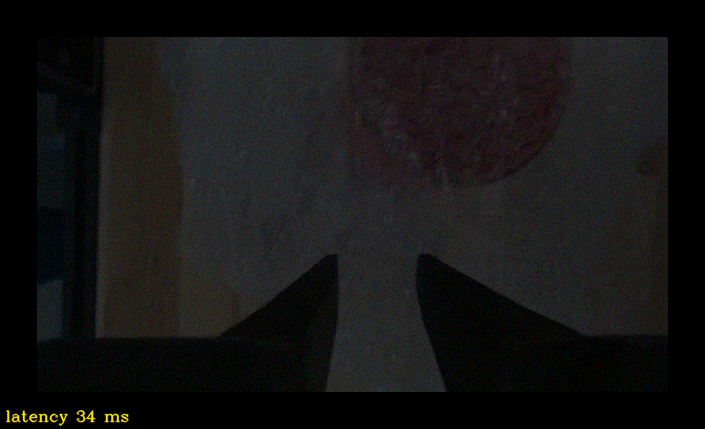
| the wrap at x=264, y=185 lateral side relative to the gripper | left |
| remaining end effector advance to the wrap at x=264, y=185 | 0.108 m |
